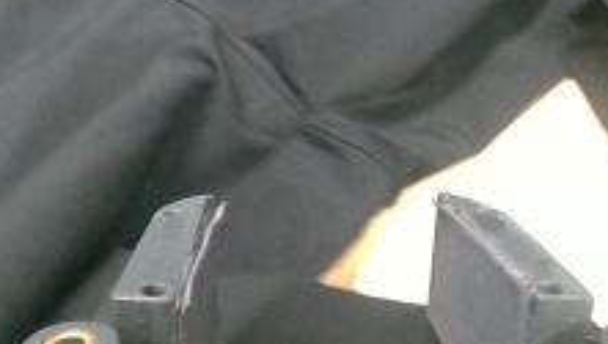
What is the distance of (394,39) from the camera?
0.212 metres

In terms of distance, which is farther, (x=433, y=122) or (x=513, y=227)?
(x=433, y=122)

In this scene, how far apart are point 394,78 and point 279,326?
0.339ft

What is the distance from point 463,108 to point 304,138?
0.053m

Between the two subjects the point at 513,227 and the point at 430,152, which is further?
the point at 430,152

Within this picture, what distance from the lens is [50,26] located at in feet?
0.732

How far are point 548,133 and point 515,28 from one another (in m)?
0.047

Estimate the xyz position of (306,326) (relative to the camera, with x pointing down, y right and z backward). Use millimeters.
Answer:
(34, 1, -131)

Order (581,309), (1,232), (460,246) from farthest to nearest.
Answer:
(1,232)
(460,246)
(581,309)

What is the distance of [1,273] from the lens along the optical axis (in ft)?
0.521

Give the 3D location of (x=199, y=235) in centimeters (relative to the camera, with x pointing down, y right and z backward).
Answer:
(1.0, -1.7, -9.3)

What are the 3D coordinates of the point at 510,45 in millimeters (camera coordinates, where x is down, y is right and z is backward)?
(-43, 71, -214)

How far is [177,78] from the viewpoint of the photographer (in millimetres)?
198

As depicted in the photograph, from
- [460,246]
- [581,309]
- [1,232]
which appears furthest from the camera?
[1,232]

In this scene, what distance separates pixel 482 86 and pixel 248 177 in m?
0.084

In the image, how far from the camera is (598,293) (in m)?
0.158

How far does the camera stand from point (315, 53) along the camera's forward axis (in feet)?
0.687

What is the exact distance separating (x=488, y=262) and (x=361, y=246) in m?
0.084

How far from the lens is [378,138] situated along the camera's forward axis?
190mm

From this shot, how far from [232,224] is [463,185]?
6.9cm

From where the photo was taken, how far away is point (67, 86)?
200mm

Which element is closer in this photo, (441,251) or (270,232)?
(441,251)

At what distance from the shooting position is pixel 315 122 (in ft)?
0.638
